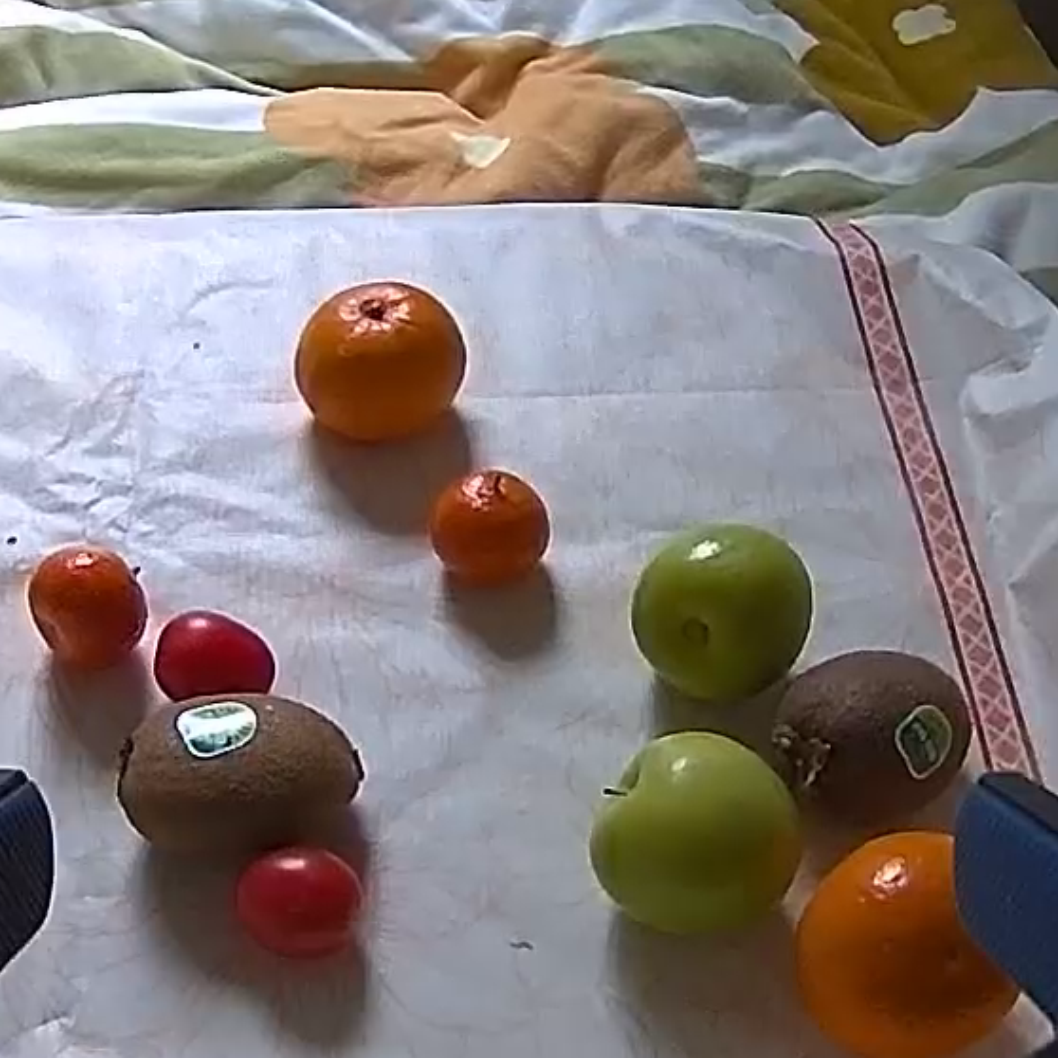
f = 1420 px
The red cherry tomato at (211, 655) doesn't move. Which way, right or left, does the large orange at (382, 361) need to travel in the image to reach it?
(A) left
(B) right

A

Is the 11 centimeters finger gap wide enough to fit the large orange at (382, 361)?
(A) No
(B) Yes

B

Imagine sliding the red cherry tomato at (211, 655) to where the stickered kiwi at (239, 774) is: how far left/right, up/down and forward/back does it go, by the camera's axes?
(A) 2 centimeters right, 3 centimeters down and 4 centimeters back
(B) 2 centimeters right, 3 centimeters up and 4 centimeters back

A

Select down or up: on screen, which way is the large orange at (382, 361) from the stickered kiwi?
(A) down
(B) up

B

